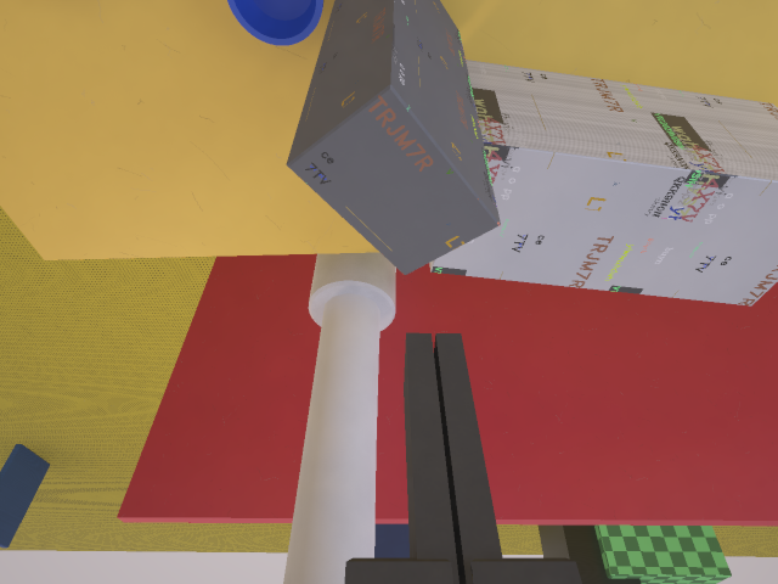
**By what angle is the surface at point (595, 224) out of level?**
around 0°

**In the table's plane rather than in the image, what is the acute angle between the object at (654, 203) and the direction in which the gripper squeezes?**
around 7°

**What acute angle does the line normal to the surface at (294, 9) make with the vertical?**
around 1°

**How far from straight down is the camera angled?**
around 48°

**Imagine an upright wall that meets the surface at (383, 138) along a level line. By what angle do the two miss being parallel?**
around 90°

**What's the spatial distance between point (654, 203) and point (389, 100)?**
around 8.0 inches

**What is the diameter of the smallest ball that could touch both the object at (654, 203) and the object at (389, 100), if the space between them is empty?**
around 0.4 inches

